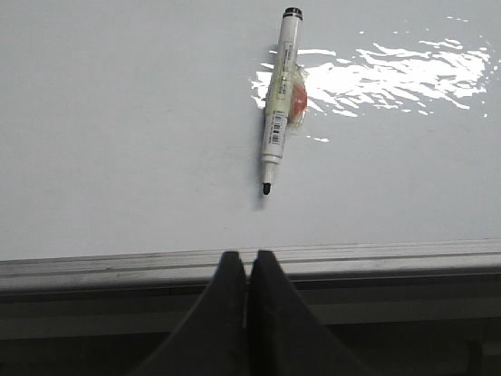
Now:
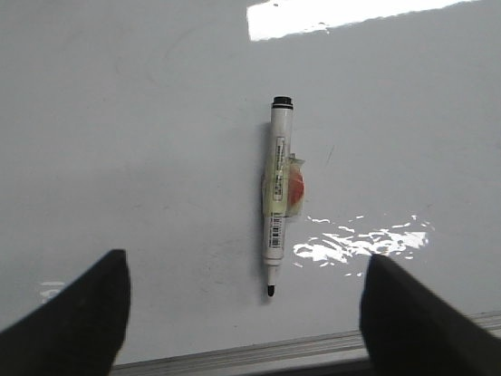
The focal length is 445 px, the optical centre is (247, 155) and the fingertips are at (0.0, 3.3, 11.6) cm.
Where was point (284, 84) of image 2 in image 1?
[295, 3]
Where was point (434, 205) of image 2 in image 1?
[435, 131]
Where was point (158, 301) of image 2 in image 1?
[148, 196]
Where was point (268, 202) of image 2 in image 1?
[271, 102]
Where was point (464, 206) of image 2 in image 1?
[466, 134]
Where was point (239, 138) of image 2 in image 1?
[246, 55]
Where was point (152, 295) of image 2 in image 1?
[143, 190]
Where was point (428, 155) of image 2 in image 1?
[431, 85]
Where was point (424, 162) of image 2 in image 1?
[426, 91]
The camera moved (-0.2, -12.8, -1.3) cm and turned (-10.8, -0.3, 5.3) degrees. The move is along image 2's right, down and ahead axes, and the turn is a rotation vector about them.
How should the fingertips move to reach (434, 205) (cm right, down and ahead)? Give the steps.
In image 1: (435, 131)
Lens distortion: small
Corrected for the turn = (435, 131) rotated by (10.8, 0.3, -5.3) degrees = (437, 27)
Shift in y = 27 − 205 = -178 px
Pixels from centre = 27 − 155 = -128 px
Depth = (focal length × move down − pixels from centre × move ahead) / shift = (445 × (-12.8) − (-128) × (-1.3)) / (-178) = (-5696 − 166.4) / (-178) = -5862.4 / (-178) = 32.9 cm
Right of the camera ≈ 13.7 cm
Down from the camera ≈ 3.6 cm
From the fingertips = (right, down, depth) − fingertips = (13.7, 3.6, 32.9) − (0.0, 3.3, 11.6) = (13.7, 0.3, 21.3) cm
Would the fingertips close on that exact spot? no
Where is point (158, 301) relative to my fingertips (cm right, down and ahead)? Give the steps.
In image 1: (148, 196)
Lens distortion: small
Corrected for the turn = (148, 196) rotated by (10.8, 0.3, -5.3) degrees = (151, 121)
Shift in y = 121 − 301 = -180 px
Pixels from centre = 121 − 155 = -34 px
Depth = (focal length × move down − pixels from centre × move ahead) / shift = (445 × (-12.8) − (-34) × (-1.3)) / (-180) = (-5696 − 44.2) / (-180) = -5740.2 / (-180) = 31.9 cm
Right of the camera ≈ -6.3 cm
Down from the camera ≈ 10.3 cm
From the fingertips = (right, down, depth) − fingertips = (-6.3, 10.3, 31.9) − (0.0, 3.3, 11.6) = (-6.3, 7.0, 20.3) cm
Would the fingertips close on that exact spot? no
